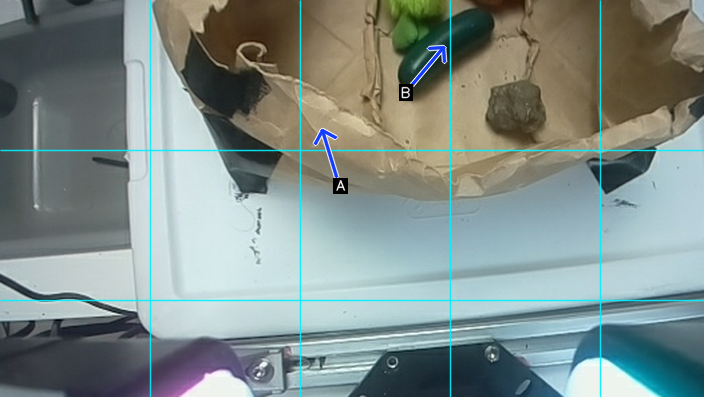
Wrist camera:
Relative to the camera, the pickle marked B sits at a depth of 27.3 centimeters.
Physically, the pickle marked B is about 7.3 centimeters in length.
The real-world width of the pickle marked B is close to 2.3 centimeters.
